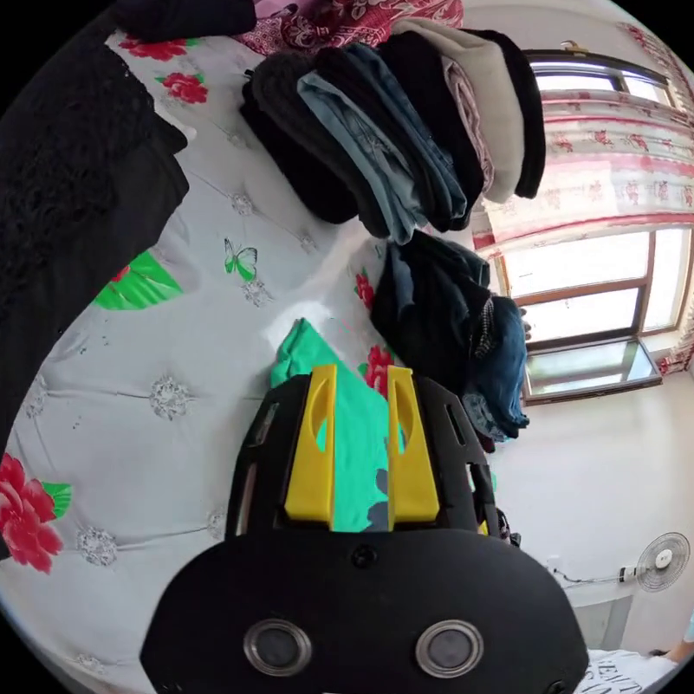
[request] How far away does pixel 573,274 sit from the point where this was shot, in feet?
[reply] I'd say 6 ft.
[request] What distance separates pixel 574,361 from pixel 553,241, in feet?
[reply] The distance is about 6 ft.
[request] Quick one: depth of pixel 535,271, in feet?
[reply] Roughly 6 ft from the viewpoint.
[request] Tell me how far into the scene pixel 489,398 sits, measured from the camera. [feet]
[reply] Looks like 2 ft.
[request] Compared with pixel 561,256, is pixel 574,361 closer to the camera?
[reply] no
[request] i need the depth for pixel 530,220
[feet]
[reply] It's roughly 5 ft from the lens.
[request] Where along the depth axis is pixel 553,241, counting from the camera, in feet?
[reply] The camera is 5 ft from pixel 553,241.
